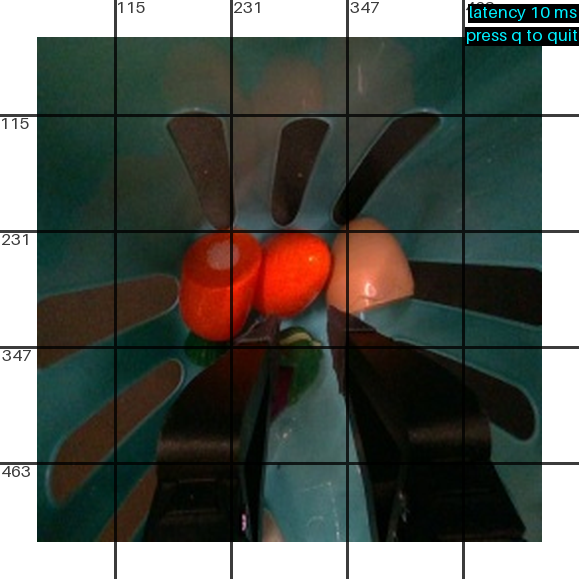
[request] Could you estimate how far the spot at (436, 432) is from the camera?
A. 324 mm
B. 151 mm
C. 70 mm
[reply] C. 70 mm
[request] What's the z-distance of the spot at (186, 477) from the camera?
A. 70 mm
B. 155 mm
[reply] A. 70 mm
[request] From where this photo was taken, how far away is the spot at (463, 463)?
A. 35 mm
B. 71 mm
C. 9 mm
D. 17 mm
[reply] B. 71 mm
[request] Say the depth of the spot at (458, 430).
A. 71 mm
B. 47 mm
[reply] A. 71 mm
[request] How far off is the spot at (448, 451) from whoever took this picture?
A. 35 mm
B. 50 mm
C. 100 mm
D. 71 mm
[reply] D. 71 mm
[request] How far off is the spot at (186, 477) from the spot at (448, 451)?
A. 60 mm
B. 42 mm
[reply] A. 60 mm
